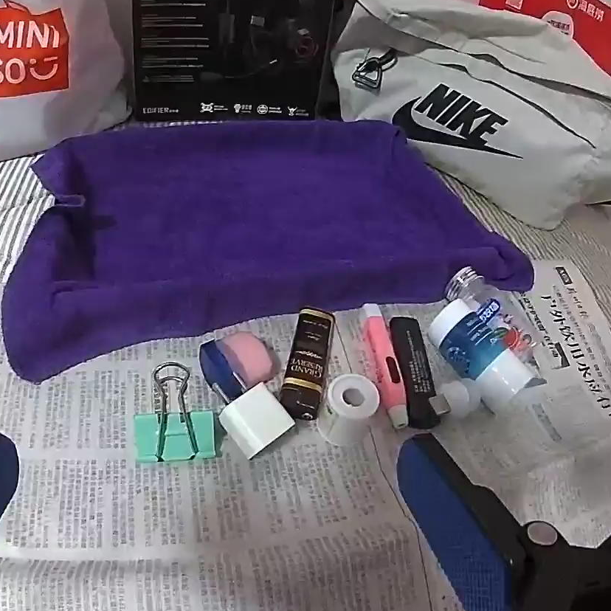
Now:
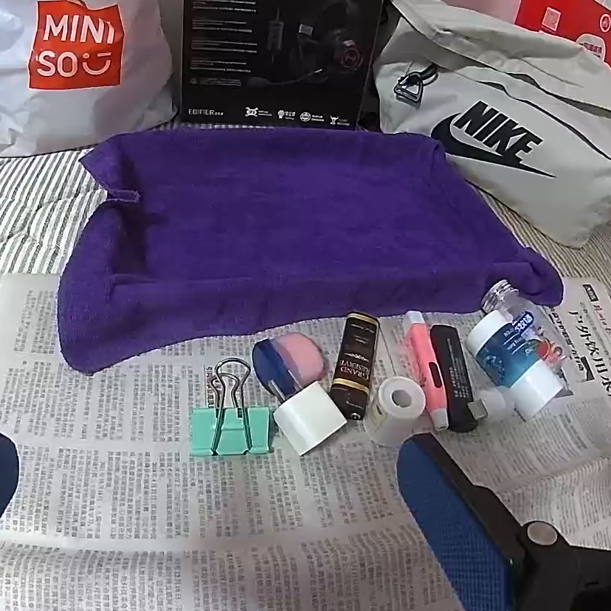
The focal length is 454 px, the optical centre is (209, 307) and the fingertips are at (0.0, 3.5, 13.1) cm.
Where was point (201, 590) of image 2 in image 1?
[145, 599]
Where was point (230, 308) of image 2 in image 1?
[175, 310]
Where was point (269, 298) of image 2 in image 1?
[215, 297]
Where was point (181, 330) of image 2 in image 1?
[128, 335]
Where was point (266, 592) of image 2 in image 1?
[212, 602]
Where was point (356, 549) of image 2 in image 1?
[306, 556]
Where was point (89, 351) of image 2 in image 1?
[36, 360]
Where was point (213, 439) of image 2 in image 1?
[158, 445]
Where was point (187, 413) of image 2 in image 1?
[132, 418]
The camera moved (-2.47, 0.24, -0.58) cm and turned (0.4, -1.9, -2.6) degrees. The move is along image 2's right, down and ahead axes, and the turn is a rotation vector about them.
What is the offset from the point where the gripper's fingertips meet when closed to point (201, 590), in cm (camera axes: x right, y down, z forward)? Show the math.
Same point in image 1: (145, 599)
Lens distortion: too large to triangulate
Depth by eye ≈ 17.2 cm
Right of the camera ≈ -0.3 cm
Down from the camera ≈ 12.5 cm
Offset = (right, down, depth) - fingertips = (-0.3, 12.5, 17.2) - (0.0, 3.5, 13.1) = (-0.3, 9.0, 4.1) cm
Between the fingers? no
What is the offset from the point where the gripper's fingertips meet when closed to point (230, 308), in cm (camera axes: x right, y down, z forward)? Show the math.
Same point in image 1: (175, 310)
Lens distortion: small
Without the rotation = (175, 310) rotated by (-0.4, 1.9, 2.6) degrees = (190, 312)
Disparity in x = 190 - 230 = -40 px
Pixels from centre = 190 - 209 = -19 px
Depth = (focal length * move right - pixels from centre * move ahead) / disparity = (454 * (-2.47) - (-19) * (-0.58)) / (-40) = (-1121.38 - 11.02) / (-40) = -1132.4 / (-40) = 28.3 cm
Right of the camera = (x - centre x) * depth / focal length = (230 - 209) * 28.3 / 454 = 1.3 cm
Down from the camera = (y - centre y) * depth / focal length = (308 - 307) * 28.3 / 454 = 0.1 cm
Offset = (right, down, depth) - fingertips = (1.3, 0.1, 28.3) - (0.0, 3.5, 13.1) = (1.3, -3.4, 15.2) cm
Between the fingers? no
